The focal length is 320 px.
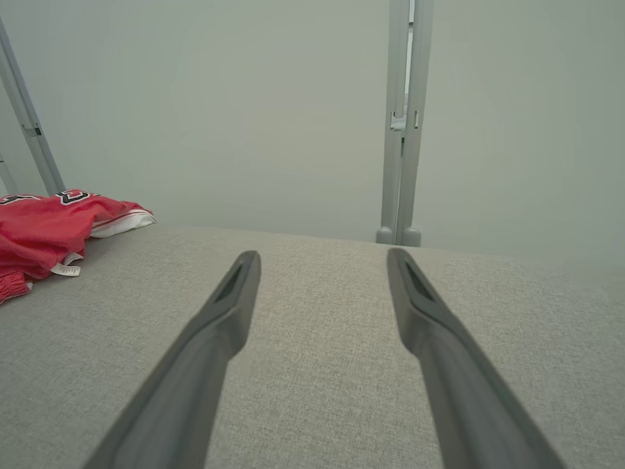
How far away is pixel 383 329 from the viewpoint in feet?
0.923

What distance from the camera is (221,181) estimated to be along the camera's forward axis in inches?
30.24

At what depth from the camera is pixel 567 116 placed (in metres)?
0.533

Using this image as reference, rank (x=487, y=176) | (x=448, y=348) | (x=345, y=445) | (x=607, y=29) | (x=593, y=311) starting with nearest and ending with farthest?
(x=448, y=348)
(x=345, y=445)
(x=593, y=311)
(x=607, y=29)
(x=487, y=176)

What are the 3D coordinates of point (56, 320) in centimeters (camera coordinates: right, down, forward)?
(-25.8, 8.6, 31.4)

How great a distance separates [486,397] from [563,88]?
2.149ft

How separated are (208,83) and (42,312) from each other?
51.8 cm

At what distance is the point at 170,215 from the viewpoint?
0.852m

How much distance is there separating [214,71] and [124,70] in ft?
0.698

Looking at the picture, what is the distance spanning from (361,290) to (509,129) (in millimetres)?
459

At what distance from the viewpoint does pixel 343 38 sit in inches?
22.12

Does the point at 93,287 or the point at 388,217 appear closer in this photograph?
the point at 93,287

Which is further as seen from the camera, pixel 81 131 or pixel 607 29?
pixel 81 131

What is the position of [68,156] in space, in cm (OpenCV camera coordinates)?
(-64.7, -20.8, 82.6)

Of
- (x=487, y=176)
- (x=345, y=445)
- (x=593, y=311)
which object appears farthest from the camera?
(x=487, y=176)

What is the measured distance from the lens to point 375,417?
21.2 cm

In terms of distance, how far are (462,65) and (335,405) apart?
57.7 cm

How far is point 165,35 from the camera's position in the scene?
0.623 metres

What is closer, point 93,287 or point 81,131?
point 93,287

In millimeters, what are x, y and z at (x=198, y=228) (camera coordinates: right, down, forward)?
(-175, -8, 492)

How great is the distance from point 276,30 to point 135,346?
566 mm

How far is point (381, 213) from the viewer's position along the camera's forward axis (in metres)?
0.717

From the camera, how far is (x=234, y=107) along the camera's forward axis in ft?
2.205
